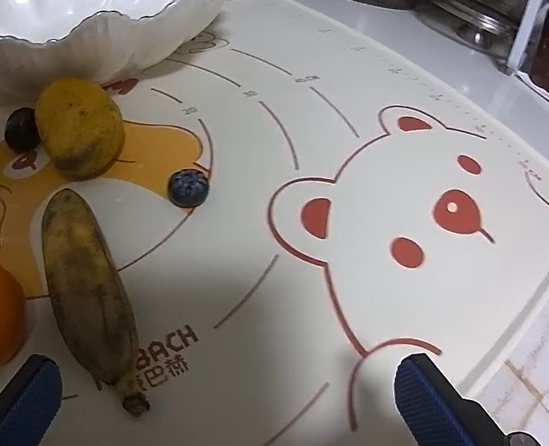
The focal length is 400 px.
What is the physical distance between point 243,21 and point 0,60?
0.27m

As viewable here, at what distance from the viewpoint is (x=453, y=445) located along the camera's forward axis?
73mm

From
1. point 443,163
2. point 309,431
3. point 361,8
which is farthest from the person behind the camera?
point 361,8

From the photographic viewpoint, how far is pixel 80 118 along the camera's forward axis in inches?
7.56

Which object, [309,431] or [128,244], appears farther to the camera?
[128,244]

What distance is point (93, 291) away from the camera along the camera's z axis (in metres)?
0.13

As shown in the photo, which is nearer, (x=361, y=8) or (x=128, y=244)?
(x=128, y=244)

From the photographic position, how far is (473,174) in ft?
0.85

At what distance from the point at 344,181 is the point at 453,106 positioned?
0.17 m

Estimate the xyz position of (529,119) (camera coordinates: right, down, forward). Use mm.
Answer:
(268, -108, 352)

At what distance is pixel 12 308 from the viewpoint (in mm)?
123

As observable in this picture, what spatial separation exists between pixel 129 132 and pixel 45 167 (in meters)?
0.06

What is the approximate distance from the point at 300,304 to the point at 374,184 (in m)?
0.10

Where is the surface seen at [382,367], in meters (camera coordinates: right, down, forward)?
(0.045, 0.059, 0.155)

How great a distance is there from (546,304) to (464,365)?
79 millimetres

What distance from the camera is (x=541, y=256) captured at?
21.5 centimetres

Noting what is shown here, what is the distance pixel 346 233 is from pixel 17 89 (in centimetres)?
22.4

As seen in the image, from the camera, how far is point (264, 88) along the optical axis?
0.29 m

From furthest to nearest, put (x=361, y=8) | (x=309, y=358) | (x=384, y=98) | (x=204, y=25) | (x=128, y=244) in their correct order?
(x=361, y=8), (x=384, y=98), (x=204, y=25), (x=128, y=244), (x=309, y=358)

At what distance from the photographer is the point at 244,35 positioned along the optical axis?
1.200 feet

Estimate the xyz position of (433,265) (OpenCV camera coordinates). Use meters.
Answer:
(0.083, 0.021, 0.197)

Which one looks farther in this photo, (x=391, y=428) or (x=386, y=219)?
(x=386, y=219)

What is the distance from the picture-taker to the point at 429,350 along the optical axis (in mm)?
163
